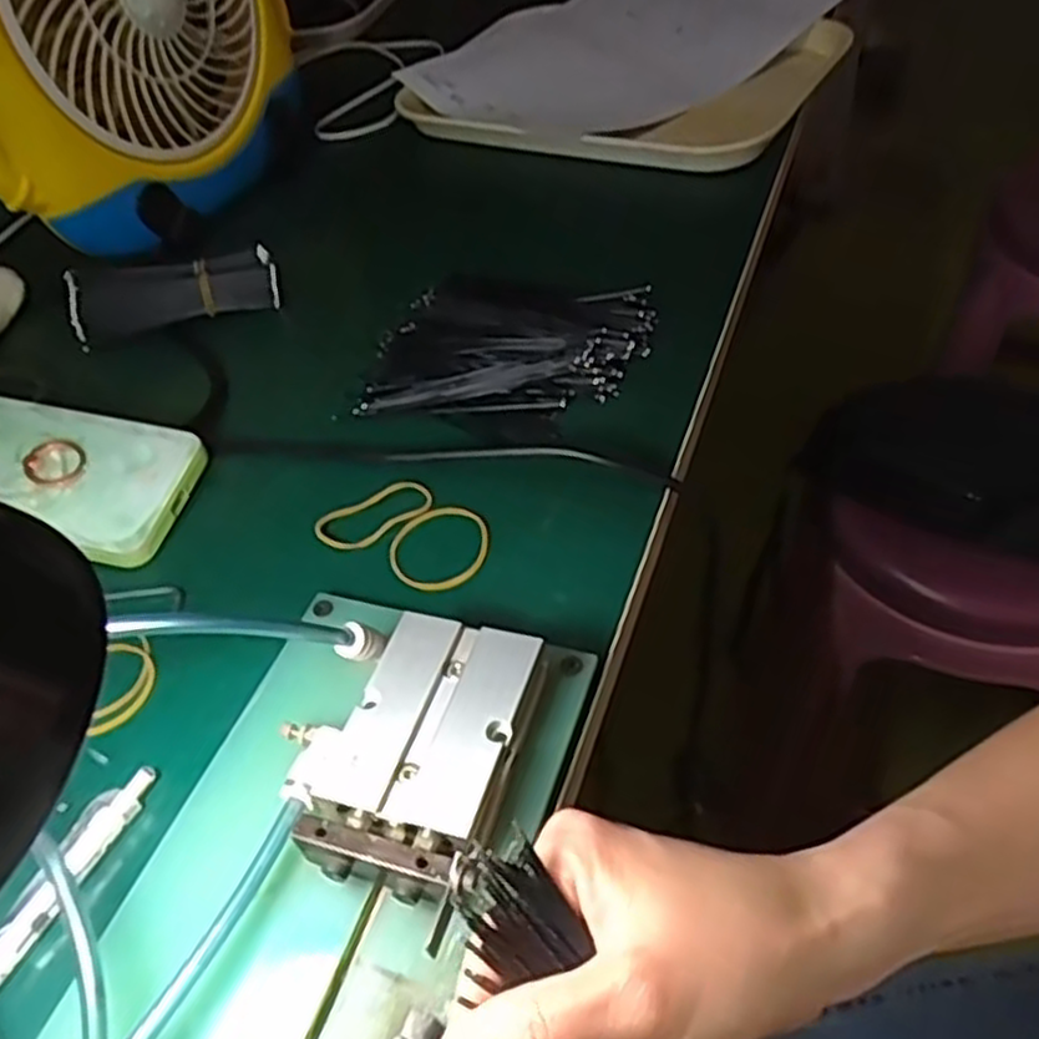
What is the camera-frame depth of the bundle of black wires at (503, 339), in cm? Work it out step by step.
Edge pixels: (380, 346), (652, 346)
Actual size across the line of sight ≈ 14.2 cm
Apparent size = 652 - 380 = 272 px
Focal length ≈ 890 px
Depth = focal length * actual size / apparent size = 890 * 14.2 / 272 = 46.5 cm
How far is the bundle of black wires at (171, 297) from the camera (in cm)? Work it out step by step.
Edge pixels: (67, 310), (278, 278)
Actual size across the line of sight ≈ 12.8 cm
Apparent size = sqrt((278 - 67)^2 + (310 - 278)^2) = 213 px
Depth = focal length * actual size / apparent size = 890 * 12.8 / 213 = 53.5 cm
